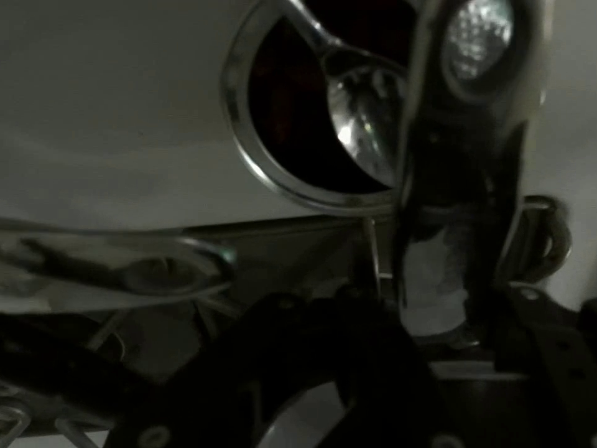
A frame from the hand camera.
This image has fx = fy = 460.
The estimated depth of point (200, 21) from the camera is 7.1 inches.
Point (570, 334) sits 3.8 inches from the camera.
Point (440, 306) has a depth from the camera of 5.5 inches.
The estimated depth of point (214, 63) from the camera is 7.5 inches.
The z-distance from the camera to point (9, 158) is 8.8 inches.
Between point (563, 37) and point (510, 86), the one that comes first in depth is point (510, 86).
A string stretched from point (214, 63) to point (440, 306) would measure 5.2 inches.
